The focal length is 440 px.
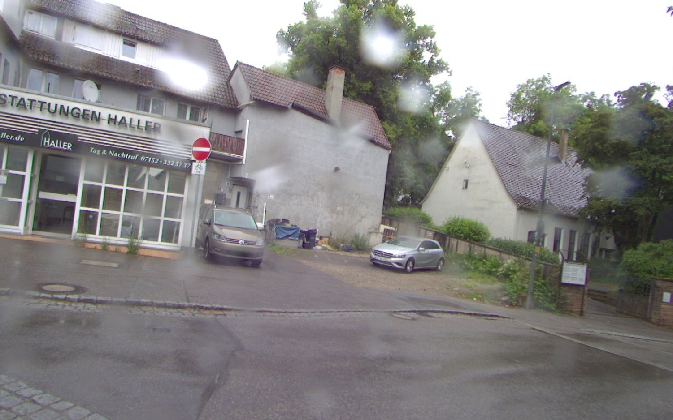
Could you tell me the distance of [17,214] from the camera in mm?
10784

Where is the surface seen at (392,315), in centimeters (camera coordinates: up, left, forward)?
(-234, -126, 1025)

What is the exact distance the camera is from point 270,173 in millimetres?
23912

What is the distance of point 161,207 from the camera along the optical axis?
1183 cm

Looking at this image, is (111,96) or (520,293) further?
(111,96)

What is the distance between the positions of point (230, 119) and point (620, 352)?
19761 millimetres

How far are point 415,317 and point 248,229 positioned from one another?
5.84 metres

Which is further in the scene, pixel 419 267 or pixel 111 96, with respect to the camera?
pixel 111 96

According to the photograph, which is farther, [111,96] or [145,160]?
[111,96]

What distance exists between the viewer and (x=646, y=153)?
26355mm

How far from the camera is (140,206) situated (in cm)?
1165

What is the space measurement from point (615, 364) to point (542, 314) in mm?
7697

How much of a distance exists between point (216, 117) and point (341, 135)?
23.7ft

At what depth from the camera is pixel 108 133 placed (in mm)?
11688

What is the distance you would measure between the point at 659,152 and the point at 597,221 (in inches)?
203

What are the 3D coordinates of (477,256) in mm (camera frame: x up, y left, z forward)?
(-2137, -6575, 21418)

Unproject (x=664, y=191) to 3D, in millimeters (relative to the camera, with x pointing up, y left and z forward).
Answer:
(977, -18467, 26679)

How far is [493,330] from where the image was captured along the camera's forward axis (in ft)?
34.0

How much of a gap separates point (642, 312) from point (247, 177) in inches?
760

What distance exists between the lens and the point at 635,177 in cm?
2651

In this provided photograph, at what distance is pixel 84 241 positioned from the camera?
36.2 ft

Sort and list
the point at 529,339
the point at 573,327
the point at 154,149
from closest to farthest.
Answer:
the point at 529,339
the point at 154,149
the point at 573,327

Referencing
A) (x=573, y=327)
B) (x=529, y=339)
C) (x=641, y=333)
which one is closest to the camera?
(x=529, y=339)
